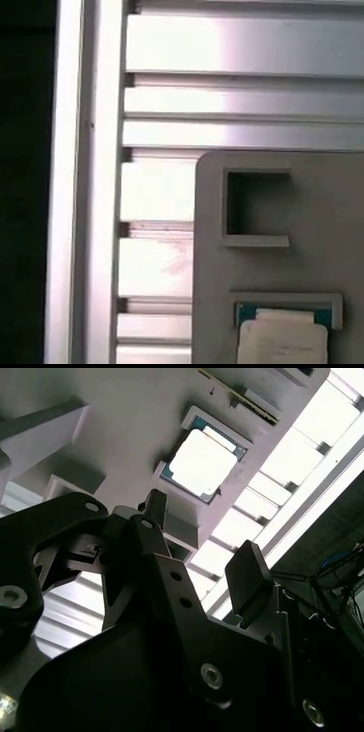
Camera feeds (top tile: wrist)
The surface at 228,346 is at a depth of 267 millimeters.
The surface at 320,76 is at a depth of 277 millimeters.
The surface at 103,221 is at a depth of 289 millimeters.
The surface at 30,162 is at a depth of 1185 millimeters.
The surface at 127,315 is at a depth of 285 millimeters.
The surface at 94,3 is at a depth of 300 millimeters.
